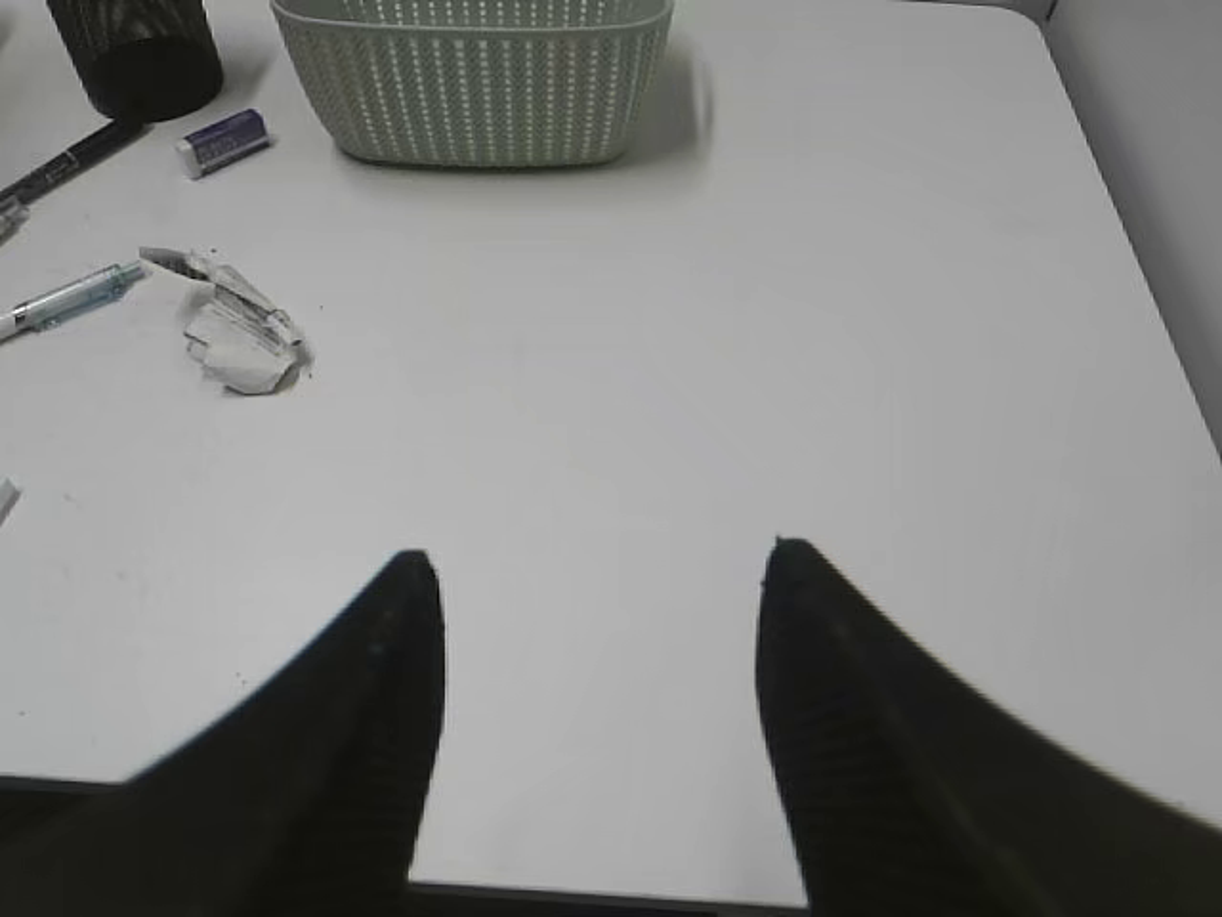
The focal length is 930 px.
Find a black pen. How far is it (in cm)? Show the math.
Pixel: (117, 134)
Edges: (13, 199), (133, 124)
Span in pixels = √((133 − 13)² + (199 − 124)²) = 142 px
True span ≈ 7.8 cm
Depth = focal length × true span / span in pixels = 930 × 7.8 / 142 = 51.1 cm
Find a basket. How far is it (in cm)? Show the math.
Pixel: (472, 85)
Edges: (304, 84), (650, 84)
Span in pixels = 650 − 304 = 346 px
True span ≈ 18.1 cm
Depth = focal length × true span / span in pixels = 930 × 18.1 / 346 = 48.7 cm
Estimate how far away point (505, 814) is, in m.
0.323
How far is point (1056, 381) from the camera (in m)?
0.451
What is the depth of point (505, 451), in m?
0.414
